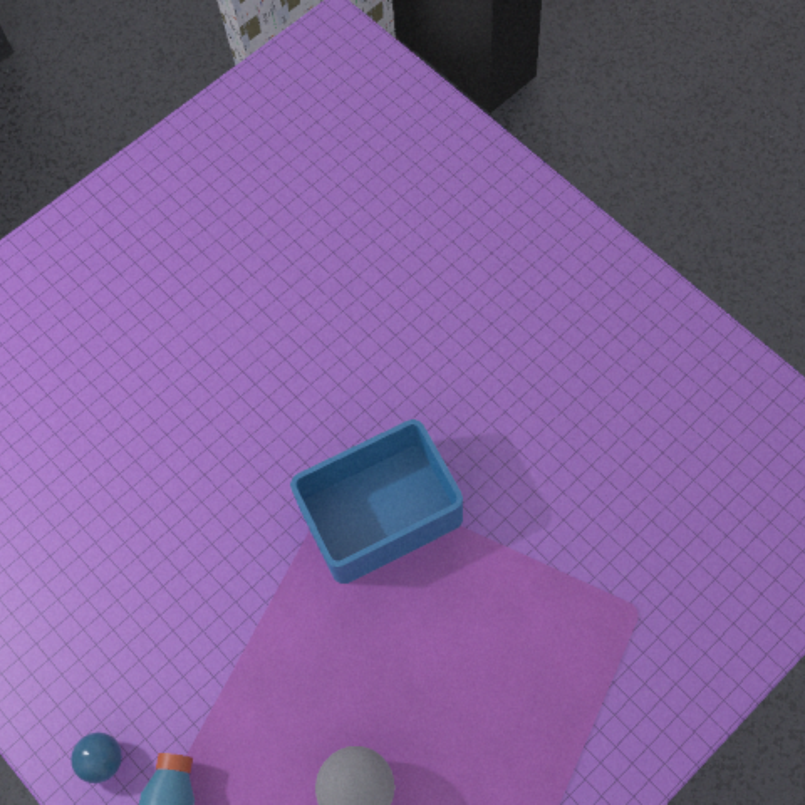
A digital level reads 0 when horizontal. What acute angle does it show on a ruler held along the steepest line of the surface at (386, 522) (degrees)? 0°
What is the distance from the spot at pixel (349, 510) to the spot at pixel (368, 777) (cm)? 25.9 centimetres
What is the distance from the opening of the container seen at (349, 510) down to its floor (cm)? 5.4 centimetres
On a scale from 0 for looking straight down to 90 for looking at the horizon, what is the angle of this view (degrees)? 24°
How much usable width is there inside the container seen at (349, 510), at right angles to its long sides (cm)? 8.8 centimetres
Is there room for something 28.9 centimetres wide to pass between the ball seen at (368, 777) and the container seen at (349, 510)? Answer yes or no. no
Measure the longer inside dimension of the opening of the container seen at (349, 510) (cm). 12.6 centimetres
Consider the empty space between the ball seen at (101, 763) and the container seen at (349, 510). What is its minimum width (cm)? 23.6 centimetres
